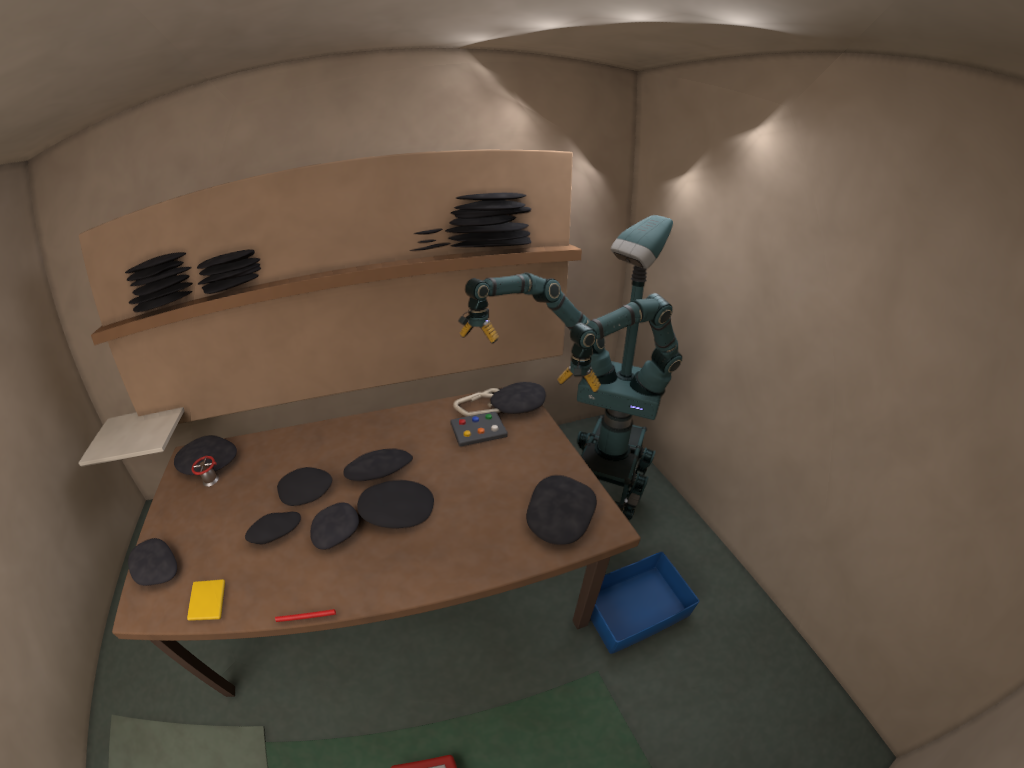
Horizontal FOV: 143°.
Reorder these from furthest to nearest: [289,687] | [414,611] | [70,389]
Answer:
[70,389]
[289,687]
[414,611]

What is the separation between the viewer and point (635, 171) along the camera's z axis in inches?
89.87

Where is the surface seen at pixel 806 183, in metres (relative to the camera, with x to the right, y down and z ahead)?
(1.203, -0.819, 1.230)

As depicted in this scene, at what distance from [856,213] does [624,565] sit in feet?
6.593

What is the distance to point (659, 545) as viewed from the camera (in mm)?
2125

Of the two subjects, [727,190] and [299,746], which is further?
[727,190]

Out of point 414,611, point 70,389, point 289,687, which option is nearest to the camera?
point 414,611

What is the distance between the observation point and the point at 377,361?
206.2 cm

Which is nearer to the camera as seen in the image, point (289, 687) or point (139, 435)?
point (289, 687)

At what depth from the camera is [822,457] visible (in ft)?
4.631

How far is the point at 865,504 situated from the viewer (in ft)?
3.909

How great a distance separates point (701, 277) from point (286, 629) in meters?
2.382

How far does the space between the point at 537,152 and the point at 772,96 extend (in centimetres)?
116.5

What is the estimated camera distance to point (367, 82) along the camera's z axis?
1581mm

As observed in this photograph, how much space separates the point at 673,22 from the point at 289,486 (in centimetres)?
239.4

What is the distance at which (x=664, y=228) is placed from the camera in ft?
4.934

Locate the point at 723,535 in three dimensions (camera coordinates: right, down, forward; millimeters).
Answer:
(1251, 896, 2090)

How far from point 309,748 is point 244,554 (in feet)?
3.084

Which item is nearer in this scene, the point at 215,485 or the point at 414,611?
the point at 414,611

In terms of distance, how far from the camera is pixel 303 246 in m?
1.645

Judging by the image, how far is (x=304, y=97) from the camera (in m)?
1.507

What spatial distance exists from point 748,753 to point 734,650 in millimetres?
554

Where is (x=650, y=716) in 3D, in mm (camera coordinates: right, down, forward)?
(596, 1432, 1286)
